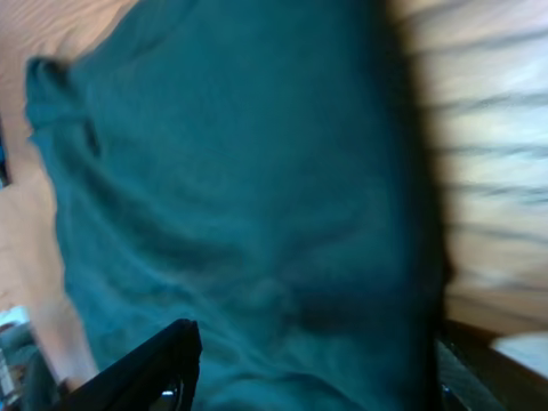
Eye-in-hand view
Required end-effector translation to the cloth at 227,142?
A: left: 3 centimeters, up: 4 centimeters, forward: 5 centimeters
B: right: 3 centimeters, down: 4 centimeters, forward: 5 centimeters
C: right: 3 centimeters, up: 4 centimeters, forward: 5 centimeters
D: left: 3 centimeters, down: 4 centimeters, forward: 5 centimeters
A
